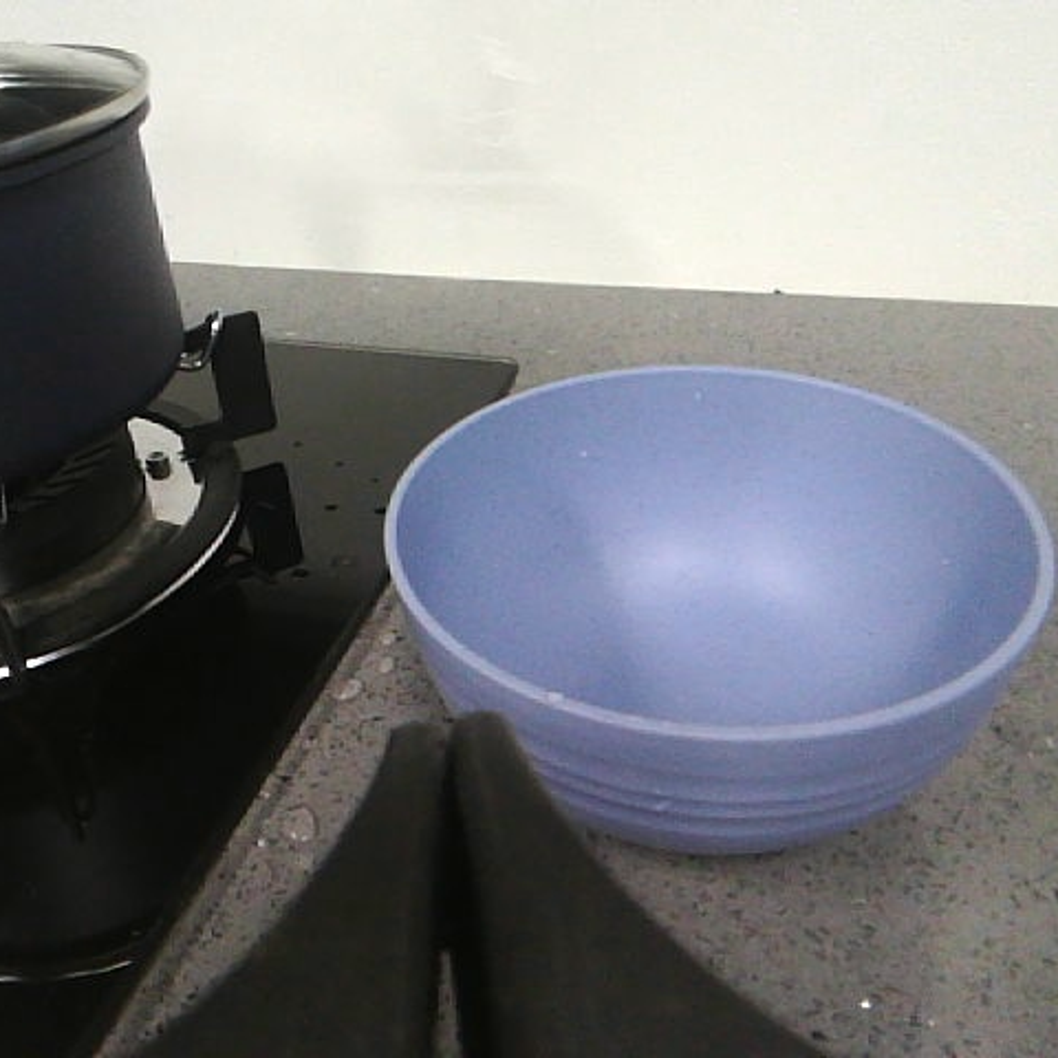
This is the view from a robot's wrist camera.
In the real world, how wide is the periwinkle ribbed bowl? (Unit: metres)
Answer: 0.128 m
Give the depth of the periwinkle ribbed bowl relative to the camera. (Unit: metres)
Answer: 0.316 m
